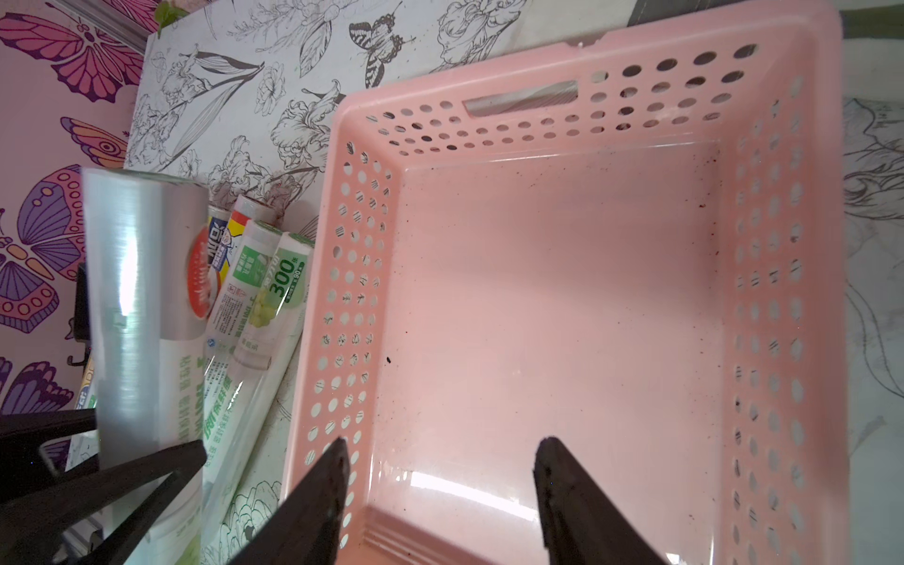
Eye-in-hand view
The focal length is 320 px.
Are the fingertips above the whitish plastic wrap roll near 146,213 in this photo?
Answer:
No.
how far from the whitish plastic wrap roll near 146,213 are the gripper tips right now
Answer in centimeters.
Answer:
16.1 cm.
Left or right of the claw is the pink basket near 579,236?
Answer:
Right.
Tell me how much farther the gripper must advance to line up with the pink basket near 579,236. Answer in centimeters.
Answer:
14.8 cm.
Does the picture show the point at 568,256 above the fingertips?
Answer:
Yes.
